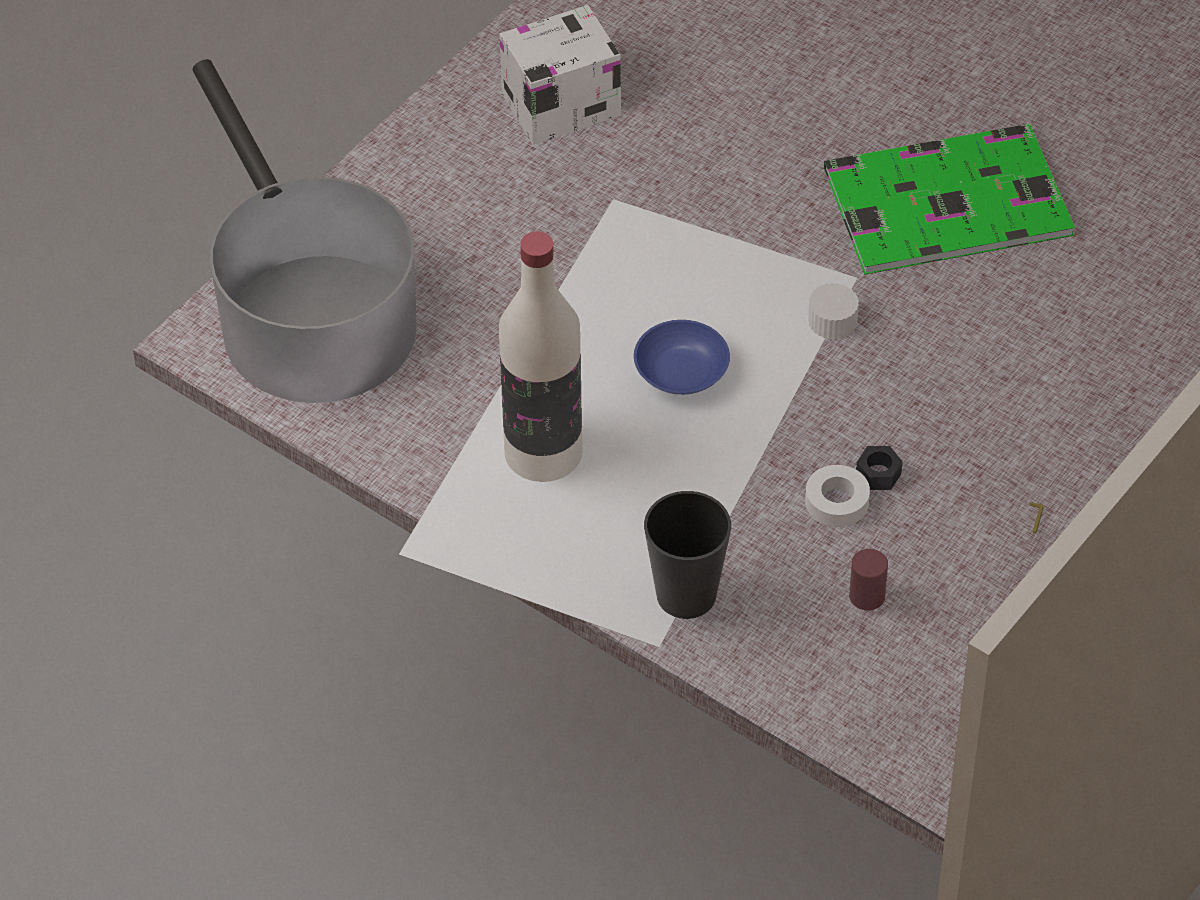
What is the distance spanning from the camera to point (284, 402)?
11.688ft

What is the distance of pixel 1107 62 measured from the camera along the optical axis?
3849mm

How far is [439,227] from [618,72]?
250 mm

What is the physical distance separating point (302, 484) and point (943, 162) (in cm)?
111.0

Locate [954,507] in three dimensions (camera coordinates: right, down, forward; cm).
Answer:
(34.1, 5.5, 347.3)

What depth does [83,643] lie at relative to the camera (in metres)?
4.357

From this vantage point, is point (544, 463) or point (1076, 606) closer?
point (1076, 606)

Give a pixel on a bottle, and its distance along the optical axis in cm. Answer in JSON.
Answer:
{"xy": [540, 371], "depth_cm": 336.7}

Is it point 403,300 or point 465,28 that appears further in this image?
point 465,28

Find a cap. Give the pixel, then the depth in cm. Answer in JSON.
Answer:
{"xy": [833, 311], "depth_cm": 359.3}

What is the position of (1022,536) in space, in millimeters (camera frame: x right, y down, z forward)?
(403, 83, 3451)

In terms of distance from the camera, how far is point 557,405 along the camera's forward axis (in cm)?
341.1

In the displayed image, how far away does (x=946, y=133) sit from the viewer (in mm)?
3786

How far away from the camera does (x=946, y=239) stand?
3675 mm

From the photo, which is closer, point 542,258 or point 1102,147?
point 542,258

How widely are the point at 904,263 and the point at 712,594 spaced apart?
1.577 ft

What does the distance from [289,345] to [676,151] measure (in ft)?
1.693

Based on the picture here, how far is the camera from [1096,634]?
10.585 feet

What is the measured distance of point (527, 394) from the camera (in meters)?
3.396
